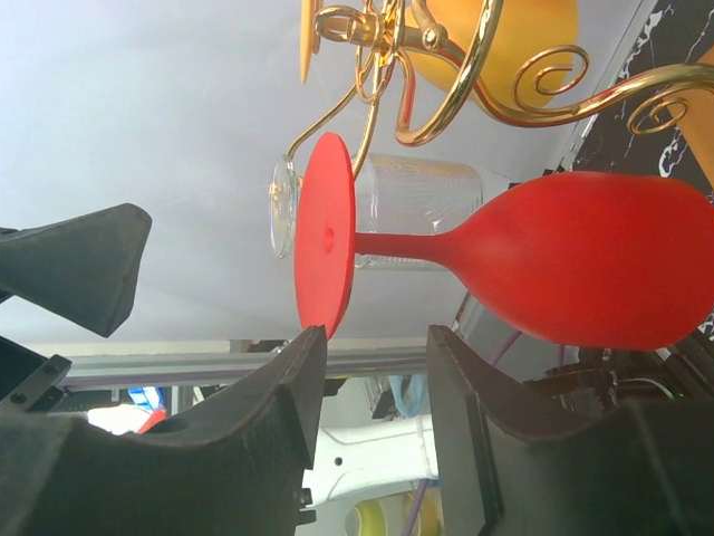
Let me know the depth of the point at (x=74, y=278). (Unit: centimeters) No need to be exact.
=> 23
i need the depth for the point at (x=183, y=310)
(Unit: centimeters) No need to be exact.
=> 63
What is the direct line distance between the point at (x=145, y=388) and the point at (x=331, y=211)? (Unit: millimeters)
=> 562
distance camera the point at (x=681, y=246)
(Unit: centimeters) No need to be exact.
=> 19
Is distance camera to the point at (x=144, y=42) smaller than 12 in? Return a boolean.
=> False
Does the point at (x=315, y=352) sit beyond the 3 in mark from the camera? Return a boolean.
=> True
